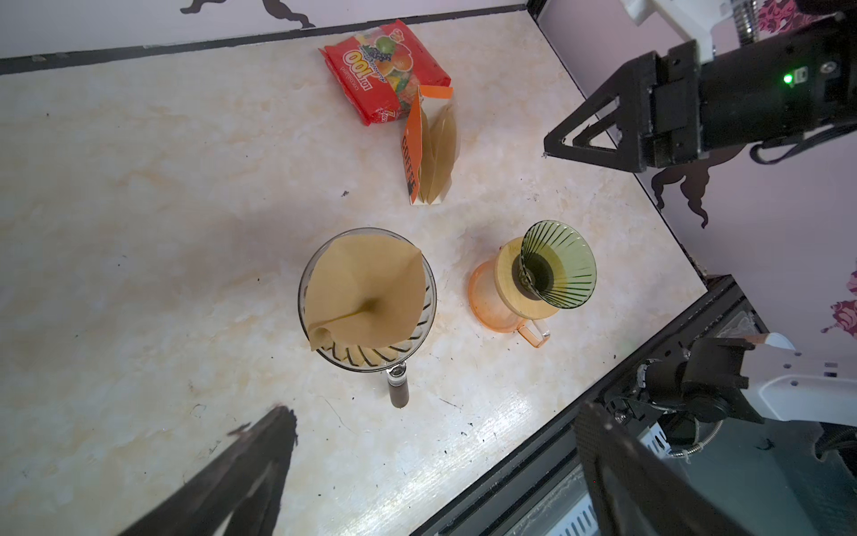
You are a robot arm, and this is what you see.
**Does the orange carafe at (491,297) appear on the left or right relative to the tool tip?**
right

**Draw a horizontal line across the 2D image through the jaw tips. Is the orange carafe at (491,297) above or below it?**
above

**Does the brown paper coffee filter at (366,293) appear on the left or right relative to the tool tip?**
left

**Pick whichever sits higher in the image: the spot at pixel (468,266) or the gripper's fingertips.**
the spot at pixel (468,266)

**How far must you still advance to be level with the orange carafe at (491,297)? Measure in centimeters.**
26.4

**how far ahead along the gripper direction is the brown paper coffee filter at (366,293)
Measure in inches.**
7.3

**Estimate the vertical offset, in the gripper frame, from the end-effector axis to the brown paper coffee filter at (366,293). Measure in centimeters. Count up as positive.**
-7.5

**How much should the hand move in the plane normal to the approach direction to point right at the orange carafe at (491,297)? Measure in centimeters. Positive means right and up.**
(8.1, -13.4)

